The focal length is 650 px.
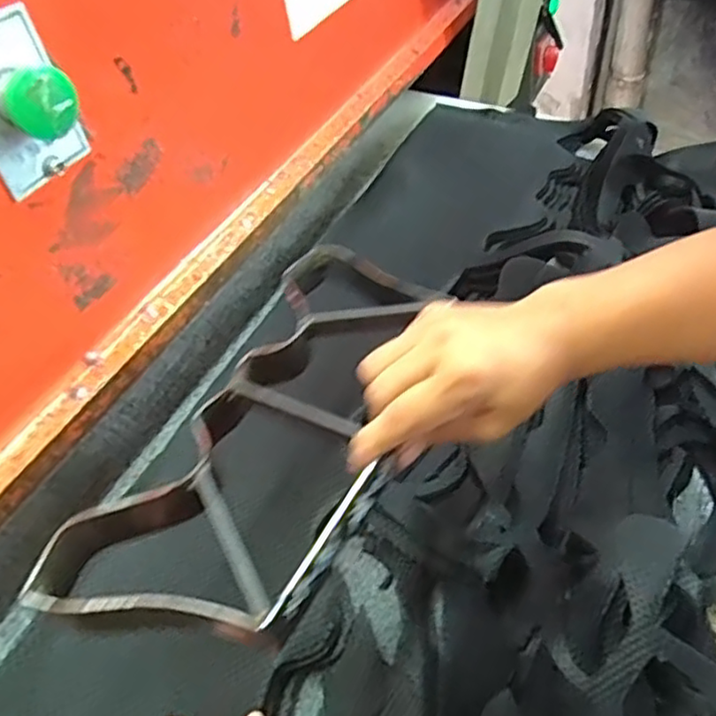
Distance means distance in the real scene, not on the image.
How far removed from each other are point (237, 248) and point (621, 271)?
1.074 feet

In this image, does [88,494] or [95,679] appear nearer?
[95,679]

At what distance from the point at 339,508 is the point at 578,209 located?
0.386 m

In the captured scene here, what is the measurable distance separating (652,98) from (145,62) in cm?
189.0

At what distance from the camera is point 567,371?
0.356m

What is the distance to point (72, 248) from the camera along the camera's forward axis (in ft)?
1.504

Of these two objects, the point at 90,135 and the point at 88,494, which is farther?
the point at 88,494

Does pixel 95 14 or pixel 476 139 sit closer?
pixel 95 14

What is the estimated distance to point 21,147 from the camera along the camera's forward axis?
40.2 cm

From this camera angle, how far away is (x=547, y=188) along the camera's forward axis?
68.4cm

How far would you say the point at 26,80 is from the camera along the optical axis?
375 mm

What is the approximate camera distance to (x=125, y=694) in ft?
1.327

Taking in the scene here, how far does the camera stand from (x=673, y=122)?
1903 millimetres

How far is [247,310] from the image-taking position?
25.20 inches

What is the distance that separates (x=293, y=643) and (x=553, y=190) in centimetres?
51.3

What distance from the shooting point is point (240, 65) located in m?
0.547

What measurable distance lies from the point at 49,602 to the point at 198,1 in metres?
0.398

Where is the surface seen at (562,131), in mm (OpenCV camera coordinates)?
(256, -282, 768)

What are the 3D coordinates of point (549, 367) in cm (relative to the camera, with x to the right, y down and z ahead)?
(10.8, 0.5, 35.1)

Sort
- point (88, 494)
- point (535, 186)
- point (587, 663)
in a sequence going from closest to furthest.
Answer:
point (587, 663) < point (88, 494) < point (535, 186)

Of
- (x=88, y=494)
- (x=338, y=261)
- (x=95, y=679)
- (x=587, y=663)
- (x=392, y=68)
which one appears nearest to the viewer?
(x=587, y=663)

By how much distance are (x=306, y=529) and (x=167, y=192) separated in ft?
0.883

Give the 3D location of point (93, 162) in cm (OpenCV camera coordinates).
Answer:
(-16.4, -12.7, 44.9)
